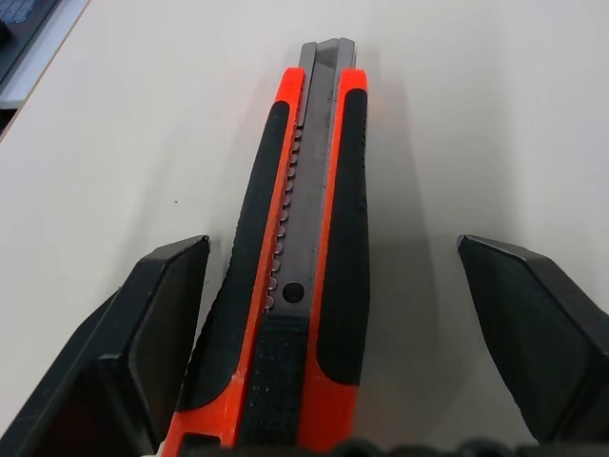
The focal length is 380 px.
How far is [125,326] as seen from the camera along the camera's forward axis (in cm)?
6.0

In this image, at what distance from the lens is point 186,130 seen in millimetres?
134

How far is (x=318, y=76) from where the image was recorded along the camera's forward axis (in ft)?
0.39

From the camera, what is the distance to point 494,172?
0.356ft

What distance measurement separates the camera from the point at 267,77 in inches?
5.52

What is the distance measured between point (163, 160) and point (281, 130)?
0.05m

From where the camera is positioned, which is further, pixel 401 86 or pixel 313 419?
pixel 401 86

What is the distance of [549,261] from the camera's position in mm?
73

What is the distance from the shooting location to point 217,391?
0.07 metres

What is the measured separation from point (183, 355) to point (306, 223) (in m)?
0.04

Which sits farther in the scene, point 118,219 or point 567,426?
point 118,219

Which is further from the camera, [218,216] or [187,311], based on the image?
[218,216]

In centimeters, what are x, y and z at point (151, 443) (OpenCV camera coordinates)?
(-2.7, 3.8, 6.7)

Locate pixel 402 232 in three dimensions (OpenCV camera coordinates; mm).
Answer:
(28, 0, 106)

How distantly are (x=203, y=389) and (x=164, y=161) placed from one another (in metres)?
0.08

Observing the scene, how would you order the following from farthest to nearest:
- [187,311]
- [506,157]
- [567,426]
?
[506,157] > [187,311] > [567,426]

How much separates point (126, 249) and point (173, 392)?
0.06 meters

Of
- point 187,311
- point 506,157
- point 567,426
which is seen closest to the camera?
point 567,426

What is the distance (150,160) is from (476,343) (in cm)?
11.5

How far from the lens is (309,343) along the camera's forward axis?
0.245ft

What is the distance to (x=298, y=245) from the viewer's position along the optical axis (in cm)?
8.9

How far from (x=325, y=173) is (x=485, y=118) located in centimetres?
5.9

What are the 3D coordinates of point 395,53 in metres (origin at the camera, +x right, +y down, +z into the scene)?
(0.033, -0.065, 0.135)
